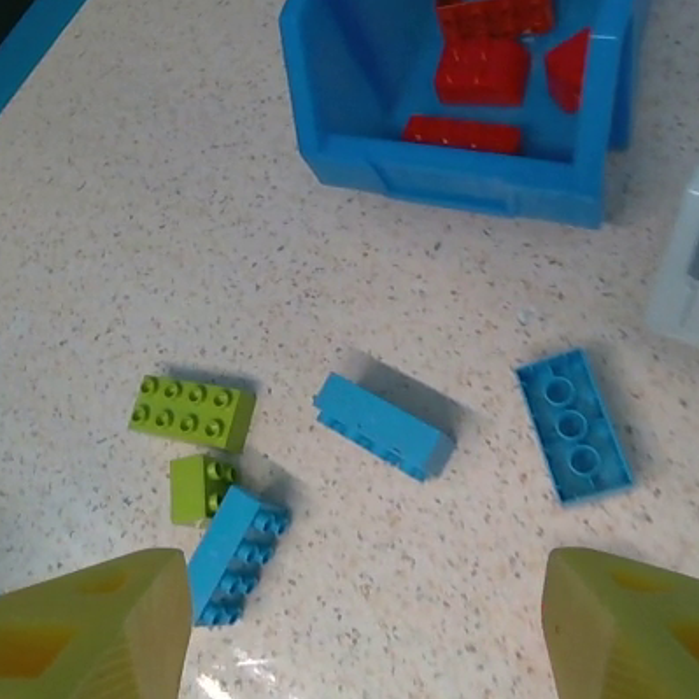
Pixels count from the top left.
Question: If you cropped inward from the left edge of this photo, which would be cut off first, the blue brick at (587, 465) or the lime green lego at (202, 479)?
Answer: the lime green lego

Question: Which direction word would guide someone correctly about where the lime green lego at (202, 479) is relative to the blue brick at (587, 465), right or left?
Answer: left

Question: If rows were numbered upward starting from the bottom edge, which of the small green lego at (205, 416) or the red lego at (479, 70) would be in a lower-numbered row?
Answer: the small green lego

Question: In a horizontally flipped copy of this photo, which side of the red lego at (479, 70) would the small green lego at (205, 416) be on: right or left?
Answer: right

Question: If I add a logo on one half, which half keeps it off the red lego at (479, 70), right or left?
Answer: left

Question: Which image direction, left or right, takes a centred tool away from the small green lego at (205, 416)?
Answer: right

